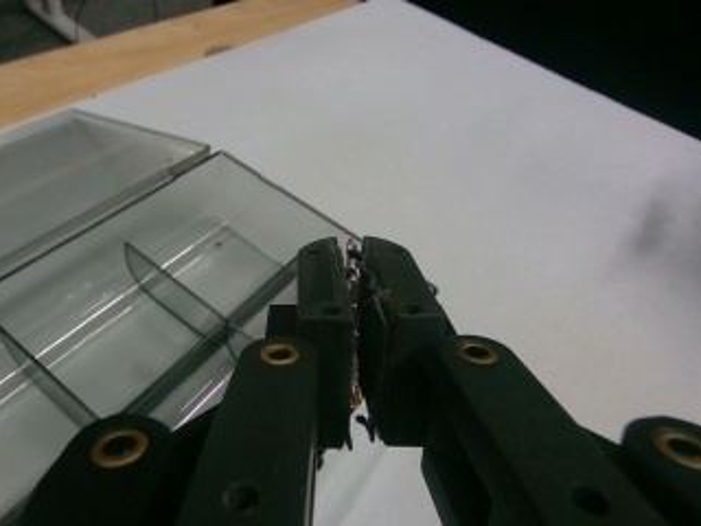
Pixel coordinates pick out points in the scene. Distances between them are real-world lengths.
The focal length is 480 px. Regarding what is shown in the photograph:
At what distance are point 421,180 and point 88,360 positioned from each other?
0.23 metres

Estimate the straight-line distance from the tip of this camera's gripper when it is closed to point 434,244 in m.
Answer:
0.19

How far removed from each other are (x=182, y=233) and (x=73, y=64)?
0.22 metres

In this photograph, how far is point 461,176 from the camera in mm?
349

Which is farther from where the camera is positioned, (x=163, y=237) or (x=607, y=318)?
(x=607, y=318)

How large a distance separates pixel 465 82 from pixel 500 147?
0.339 ft

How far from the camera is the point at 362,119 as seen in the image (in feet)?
1.20

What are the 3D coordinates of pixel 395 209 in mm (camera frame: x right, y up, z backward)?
(27, 34, -305)

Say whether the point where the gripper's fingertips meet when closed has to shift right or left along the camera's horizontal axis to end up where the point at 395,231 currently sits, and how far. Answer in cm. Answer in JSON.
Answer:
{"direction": "right", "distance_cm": 2.8}

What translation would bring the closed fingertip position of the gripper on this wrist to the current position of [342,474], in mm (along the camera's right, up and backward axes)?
(-2, -76, -73)

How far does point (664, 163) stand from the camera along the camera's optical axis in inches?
17.62

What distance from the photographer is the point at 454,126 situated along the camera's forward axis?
1.297 feet

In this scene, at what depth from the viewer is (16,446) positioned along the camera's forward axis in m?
0.16

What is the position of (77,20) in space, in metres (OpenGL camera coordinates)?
(-0.848, 0.755, -1.395)

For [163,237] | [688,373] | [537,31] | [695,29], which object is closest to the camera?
[163,237]

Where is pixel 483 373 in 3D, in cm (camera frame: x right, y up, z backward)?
(1.9, -1.6, -7.0)

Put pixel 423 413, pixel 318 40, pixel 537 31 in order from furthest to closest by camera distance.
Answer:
pixel 537 31 > pixel 318 40 > pixel 423 413

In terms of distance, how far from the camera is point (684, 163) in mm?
458

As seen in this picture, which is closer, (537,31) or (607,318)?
(607,318)

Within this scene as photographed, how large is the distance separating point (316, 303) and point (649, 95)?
25.94 inches

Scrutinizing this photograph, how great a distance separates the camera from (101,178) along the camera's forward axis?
25.2cm

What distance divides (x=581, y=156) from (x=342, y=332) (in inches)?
15.82

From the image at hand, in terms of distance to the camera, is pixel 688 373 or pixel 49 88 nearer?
pixel 688 373

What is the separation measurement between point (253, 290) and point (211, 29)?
32.5cm

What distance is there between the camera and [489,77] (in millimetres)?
476

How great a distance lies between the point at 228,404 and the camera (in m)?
0.06

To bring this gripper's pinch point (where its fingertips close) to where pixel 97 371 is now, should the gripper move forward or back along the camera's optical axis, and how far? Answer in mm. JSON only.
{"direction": "forward", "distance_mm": 67}
